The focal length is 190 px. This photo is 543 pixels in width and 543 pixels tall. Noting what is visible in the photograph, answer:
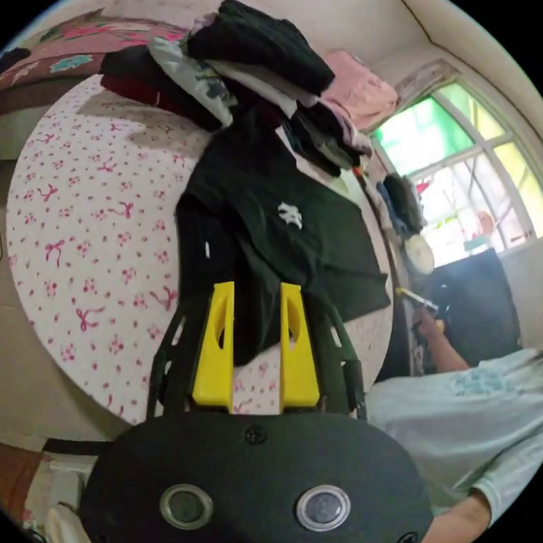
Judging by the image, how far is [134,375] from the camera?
0.534 ft

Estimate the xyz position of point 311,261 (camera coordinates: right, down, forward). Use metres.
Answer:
(0.092, -0.024, 0.435)

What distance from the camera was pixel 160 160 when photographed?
268 mm

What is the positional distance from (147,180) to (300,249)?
333mm

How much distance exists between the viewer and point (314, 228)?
1.663 ft

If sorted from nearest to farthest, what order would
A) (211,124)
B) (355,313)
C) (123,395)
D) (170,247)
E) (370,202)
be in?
(123,395) → (170,247) → (211,124) → (355,313) → (370,202)

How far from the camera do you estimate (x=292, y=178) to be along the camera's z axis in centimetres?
51.2

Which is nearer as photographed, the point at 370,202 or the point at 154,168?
the point at 154,168

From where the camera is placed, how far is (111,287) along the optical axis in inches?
6.94

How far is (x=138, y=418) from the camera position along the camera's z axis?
0.477 feet

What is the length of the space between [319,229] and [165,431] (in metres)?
0.534

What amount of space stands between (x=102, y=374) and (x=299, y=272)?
37.5 centimetres

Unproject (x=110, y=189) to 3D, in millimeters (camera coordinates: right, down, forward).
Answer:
(-228, -124, 200)

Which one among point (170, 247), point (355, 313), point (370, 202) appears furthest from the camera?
point (370, 202)

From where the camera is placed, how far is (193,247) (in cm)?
25.9

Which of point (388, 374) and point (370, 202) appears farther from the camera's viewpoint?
point (370, 202)

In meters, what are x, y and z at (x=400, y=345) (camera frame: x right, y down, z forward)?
(0.653, 0.353, 0.786)

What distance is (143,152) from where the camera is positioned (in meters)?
0.248

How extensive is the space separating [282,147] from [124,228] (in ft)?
1.455

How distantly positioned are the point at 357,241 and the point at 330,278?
305 millimetres

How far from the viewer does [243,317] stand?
0.913ft

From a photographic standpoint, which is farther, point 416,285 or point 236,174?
point 416,285

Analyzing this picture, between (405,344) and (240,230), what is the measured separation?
103.5 cm
